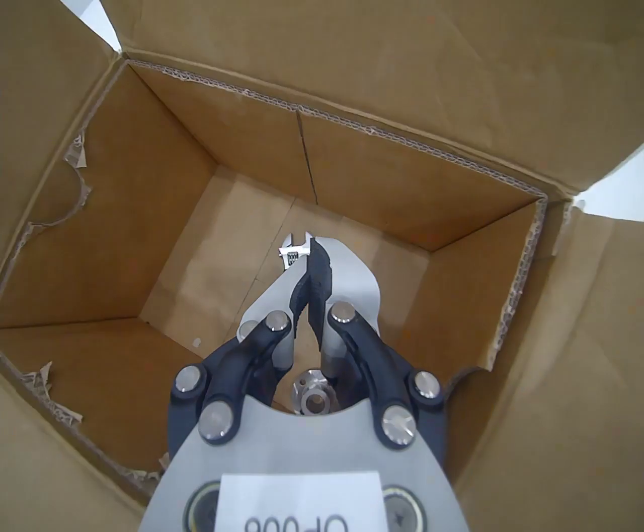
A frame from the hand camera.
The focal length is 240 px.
Distance of pixel x=162, y=290 from the lens?
A: 492 millimeters B: 297 millimeters
B
Taking pixel x=364, y=273 as the reference, how far behind it is pixel x=158, y=253 in depth?
A: 109 millimeters B: 180 millimeters
B
What's the distance to pixel x=470, y=421 from the camera position?
A: 71 millimeters B: 111 millimeters C: 175 millimeters D: 45 millimeters
B
How much more depth does pixel x=476, y=286 have than pixel x=560, y=116?
A: 33 millimeters B: 63 millimeters
B
Quick one: depth of pixel x=490, y=237?
A: 81 millimeters B: 277 millimeters C: 150 millimeters D: 512 millimeters
C
